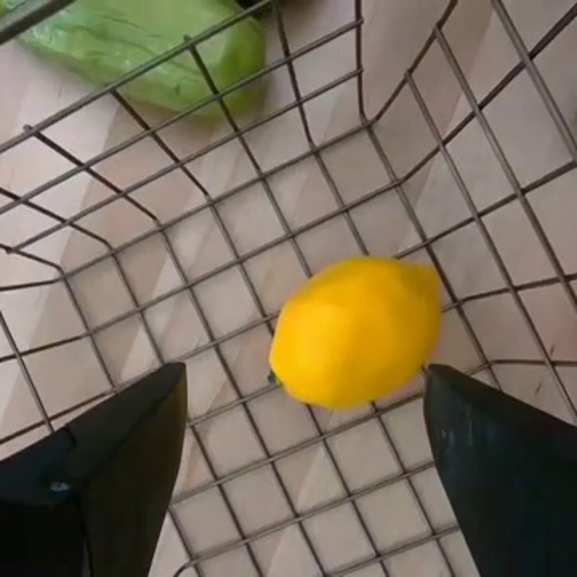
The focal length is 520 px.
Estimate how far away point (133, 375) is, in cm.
24.9
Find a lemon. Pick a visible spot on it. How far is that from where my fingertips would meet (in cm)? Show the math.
Where the fingertips would meet: at (312, 384), depth ≈ 11.0 cm
Lemon: at (356, 330), depth ≈ 18.2 cm
Forward = object depth - fingertip depth = 18.2 - 11.0 = 7.2 cm
Right of the fingertips ≈ 2.2 cm
Down from the fingertips ≈ -0.6 cm
Distance = √(forward² + right² + down²) = √(7.2² + 2.2² + (-0.6)²) = 7.6 cm
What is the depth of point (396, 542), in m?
0.228
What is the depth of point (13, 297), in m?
0.260
